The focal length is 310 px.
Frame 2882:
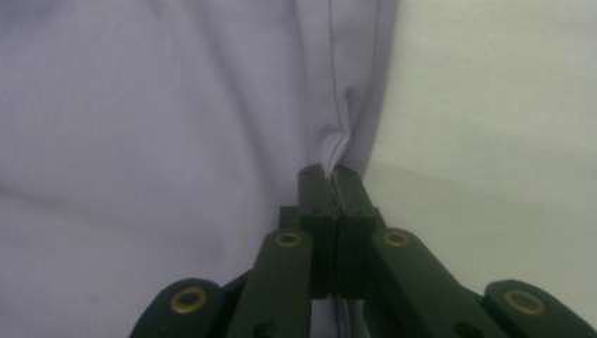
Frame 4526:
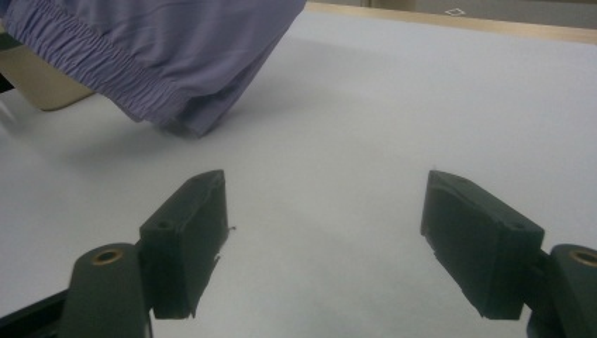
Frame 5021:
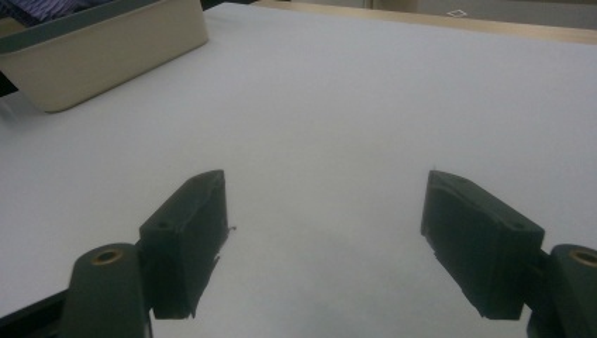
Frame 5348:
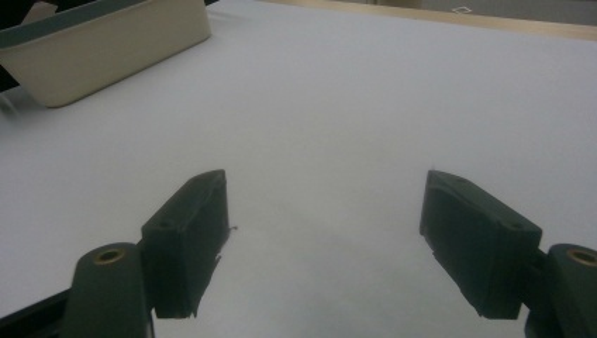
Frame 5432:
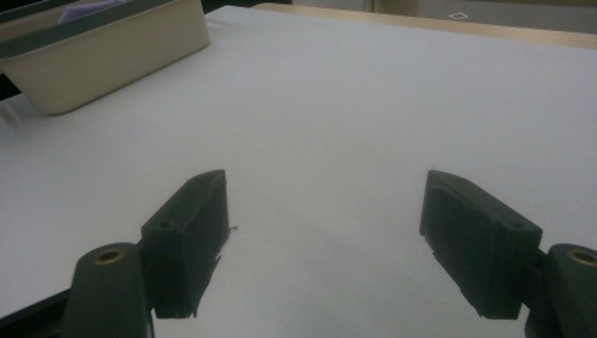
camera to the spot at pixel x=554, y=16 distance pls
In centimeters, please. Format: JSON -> {"value_cm": 180.4}
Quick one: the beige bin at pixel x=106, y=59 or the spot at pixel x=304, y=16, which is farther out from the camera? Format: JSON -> {"value": "spot at pixel x=304, y=16"}
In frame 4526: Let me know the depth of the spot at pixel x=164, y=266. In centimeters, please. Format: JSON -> {"value_cm": 6.7}
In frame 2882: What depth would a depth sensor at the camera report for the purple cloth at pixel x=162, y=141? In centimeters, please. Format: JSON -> {"value_cm": 12.3}
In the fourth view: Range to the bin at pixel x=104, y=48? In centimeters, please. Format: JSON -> {"value_cm": 36.4}
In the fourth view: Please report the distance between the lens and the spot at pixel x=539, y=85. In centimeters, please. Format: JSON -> {"value_cm": 27.2}
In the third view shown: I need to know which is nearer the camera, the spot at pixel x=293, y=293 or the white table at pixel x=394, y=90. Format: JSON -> {"value": "spot at pixel x=293, y=293"}
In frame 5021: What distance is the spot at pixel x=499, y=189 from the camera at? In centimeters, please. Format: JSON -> {"value_cm": 20.0}
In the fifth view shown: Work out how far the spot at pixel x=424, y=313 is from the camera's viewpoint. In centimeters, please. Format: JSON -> {"value_cm": 15.3}
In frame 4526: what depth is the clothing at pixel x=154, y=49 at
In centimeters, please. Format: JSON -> {"value_cm": 22.3}
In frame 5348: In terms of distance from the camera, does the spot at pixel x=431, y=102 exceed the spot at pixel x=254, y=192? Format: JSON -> {"value": true}
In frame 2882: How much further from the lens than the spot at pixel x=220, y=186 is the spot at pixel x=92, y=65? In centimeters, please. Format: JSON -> {"value_cm": 4.2}
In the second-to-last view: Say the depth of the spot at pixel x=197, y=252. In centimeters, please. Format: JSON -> {"value_cm": 7.3}
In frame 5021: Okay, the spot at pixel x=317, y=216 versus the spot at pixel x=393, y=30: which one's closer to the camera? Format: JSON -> {"value": "spot at pixel x=317, y=216"}
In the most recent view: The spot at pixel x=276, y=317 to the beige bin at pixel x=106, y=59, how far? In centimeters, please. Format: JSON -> {"value_cm": 37.3}
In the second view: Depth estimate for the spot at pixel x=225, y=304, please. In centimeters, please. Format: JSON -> {"value_cm": 16.9}
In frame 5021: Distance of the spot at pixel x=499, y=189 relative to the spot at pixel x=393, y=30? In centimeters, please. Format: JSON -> {"value_cm": 28.9}
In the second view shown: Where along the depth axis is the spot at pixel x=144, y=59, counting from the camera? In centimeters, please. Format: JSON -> {"value_cm": 22.5}
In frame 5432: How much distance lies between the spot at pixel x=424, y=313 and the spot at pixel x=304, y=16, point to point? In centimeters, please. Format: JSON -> {"value_cm": 49.2}
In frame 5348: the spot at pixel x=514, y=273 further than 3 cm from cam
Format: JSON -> {"value": true}
